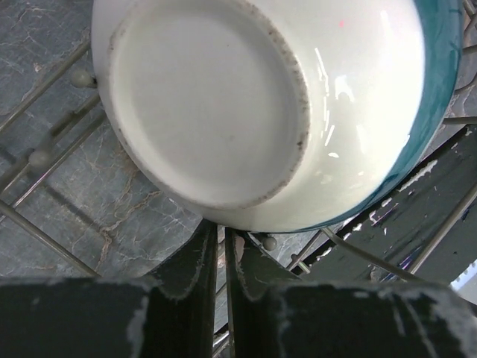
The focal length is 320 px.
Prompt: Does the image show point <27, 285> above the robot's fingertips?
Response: No.

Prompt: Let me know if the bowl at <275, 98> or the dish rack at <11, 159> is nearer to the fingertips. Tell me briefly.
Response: The bowl, it's closer.

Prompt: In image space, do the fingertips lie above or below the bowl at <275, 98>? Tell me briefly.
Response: In the photo, the fingertips are below the bowl at <275, 98>.

